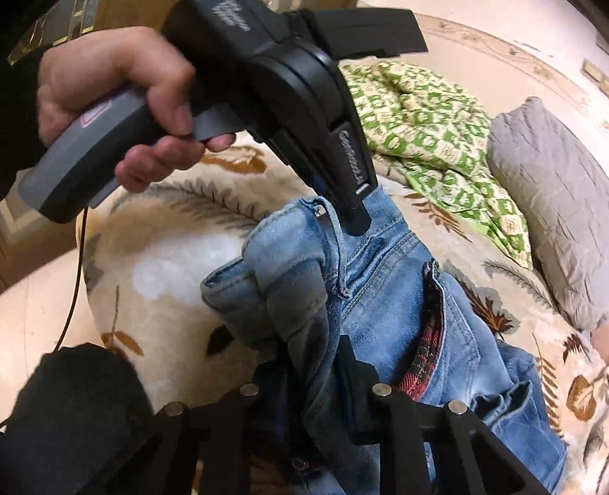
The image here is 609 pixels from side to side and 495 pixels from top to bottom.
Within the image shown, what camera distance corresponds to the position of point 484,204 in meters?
0.401

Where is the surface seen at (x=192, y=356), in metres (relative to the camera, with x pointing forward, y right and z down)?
(0.149, -0.078, 0.073)

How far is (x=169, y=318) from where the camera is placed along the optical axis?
164 mm

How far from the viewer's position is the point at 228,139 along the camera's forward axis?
10.5cm

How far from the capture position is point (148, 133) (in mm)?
82

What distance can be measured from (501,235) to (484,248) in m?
0.076

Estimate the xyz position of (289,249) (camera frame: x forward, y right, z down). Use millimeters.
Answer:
(108, -7, 1)

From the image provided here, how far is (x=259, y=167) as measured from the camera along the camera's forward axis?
0.342 m

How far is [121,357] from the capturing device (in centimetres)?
13.8

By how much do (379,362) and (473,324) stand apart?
102mm

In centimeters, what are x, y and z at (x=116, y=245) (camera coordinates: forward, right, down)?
(20.6, -19.3, -0.8)

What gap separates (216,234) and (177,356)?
0.396 feet

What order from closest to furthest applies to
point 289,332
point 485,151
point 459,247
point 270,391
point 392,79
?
point 270,391, point 289,332, point 459,247, point 485,151, point 392,79

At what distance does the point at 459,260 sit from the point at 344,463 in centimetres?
31.6

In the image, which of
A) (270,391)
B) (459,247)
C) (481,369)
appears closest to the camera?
(270,391)

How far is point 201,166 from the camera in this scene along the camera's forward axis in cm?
31.0

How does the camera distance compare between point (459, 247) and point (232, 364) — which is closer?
point (232, 364)

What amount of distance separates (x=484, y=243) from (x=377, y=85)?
44.0 centimetres

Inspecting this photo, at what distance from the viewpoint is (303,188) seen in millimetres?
325

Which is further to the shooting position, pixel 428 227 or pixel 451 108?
pixel 451 108

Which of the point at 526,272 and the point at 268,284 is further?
the point at 526,272

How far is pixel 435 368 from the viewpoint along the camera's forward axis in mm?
113

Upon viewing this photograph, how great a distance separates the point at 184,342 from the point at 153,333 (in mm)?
27
